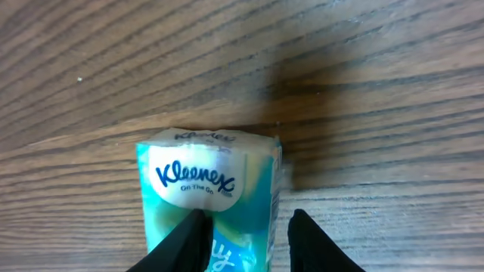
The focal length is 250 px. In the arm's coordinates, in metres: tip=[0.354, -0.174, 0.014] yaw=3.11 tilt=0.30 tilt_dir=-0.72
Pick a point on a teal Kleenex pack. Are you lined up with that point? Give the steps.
Teal Kleenex pack: at (208, 192)
Where the gripper would land: (240, 223)
Error right in the image ≈ -0.011 m
Error up in the image ≈ 0.016 m
Image right, in the arm's axes = (cos(yaw), sin(yaw)) = (cos(3.11), sin(3.11)) = (-1.000, 0.032)
Image up, in the arm's axes = (-sin(yaw), cos(yaw)) = (-0.032, -1.000)
Move = error right * image right + error up * image up = -0.011 * (-1.000, 0.032) + 0.016 * (-0.032, -1.000) = (0.010, -0.016) m
Target = tip + move = (0.354, -0.174) + (0.010, -0.016) = (0.364, -0.190) m
Distance to move = sqrt(0.010^2 + (-0.016)^2) = 0.019 m
Lined up (within 0.02 m)? 0.019 < 0.02, so yes
